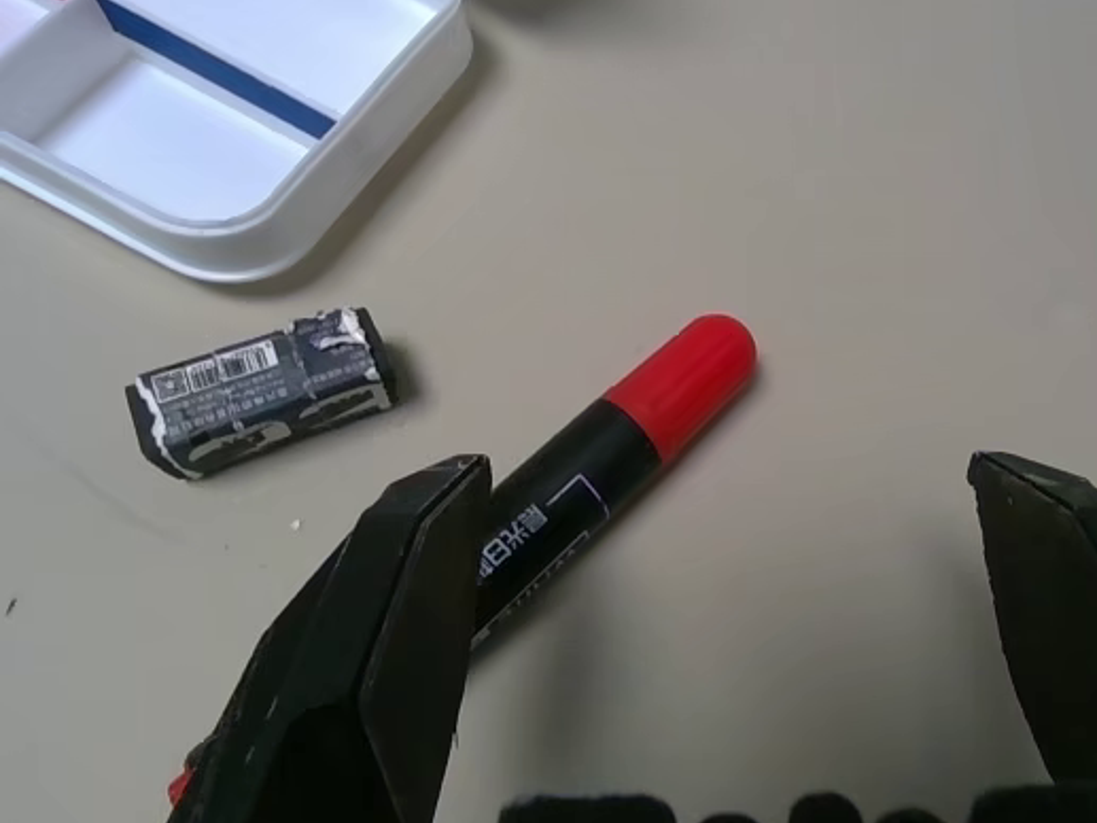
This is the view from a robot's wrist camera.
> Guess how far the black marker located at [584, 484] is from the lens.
Somewhere near 5.9 inches.
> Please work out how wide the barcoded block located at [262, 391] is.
That'd be about 0.8 inches.
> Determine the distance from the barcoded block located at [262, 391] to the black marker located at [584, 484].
Roughly 2.3 inches.
